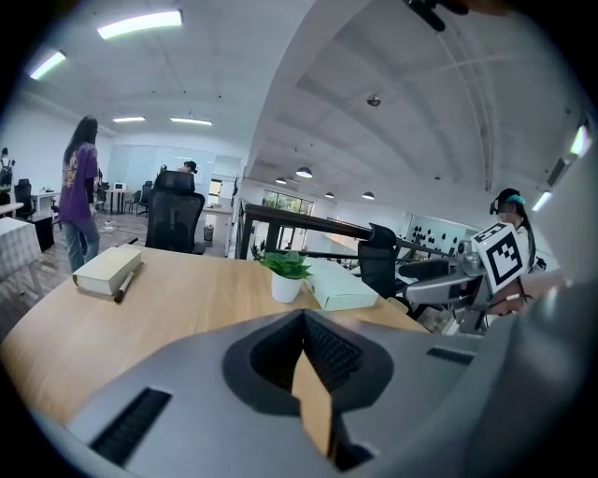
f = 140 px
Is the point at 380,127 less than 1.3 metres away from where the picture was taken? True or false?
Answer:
False
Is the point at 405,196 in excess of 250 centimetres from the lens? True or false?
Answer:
True
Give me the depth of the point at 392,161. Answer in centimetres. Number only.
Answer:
378.6
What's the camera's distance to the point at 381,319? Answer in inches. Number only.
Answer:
16.1
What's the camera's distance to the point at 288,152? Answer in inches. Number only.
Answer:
193.0
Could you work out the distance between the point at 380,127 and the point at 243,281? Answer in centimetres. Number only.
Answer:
429.3
